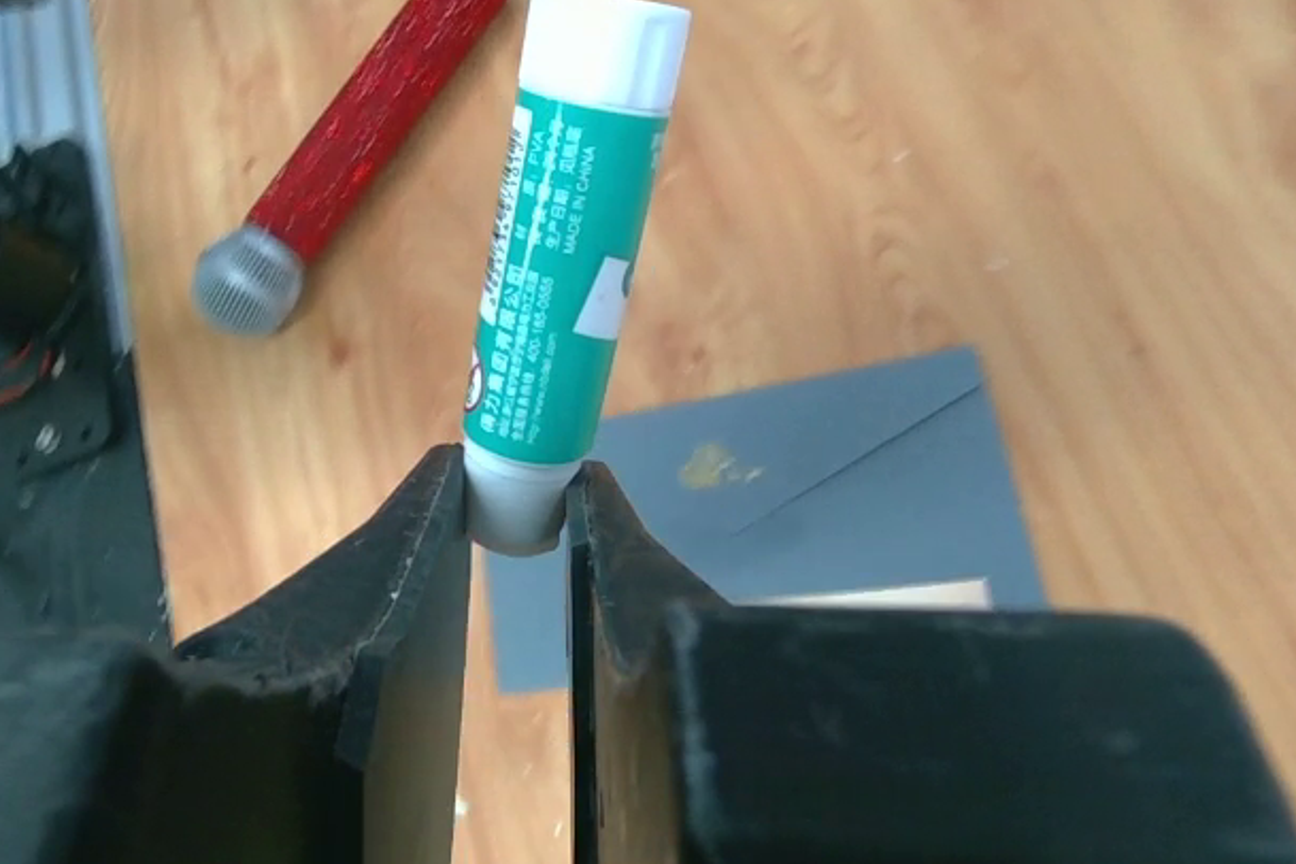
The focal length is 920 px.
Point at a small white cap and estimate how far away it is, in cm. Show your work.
Position in the image: (601, 39)
Edge pixels: (525, 35), (680, 65)
Apparent size = sqrt((680 - 525)^2 + (65 - 35)^2) = 158 px
Physical size: about 1.8 cm
Distance = focal length * physical size / apparent size = 920 * 1.8 / 158 = 10.5 cm
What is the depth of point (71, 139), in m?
0.538
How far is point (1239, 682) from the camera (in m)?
0.320
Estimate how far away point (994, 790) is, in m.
0.030
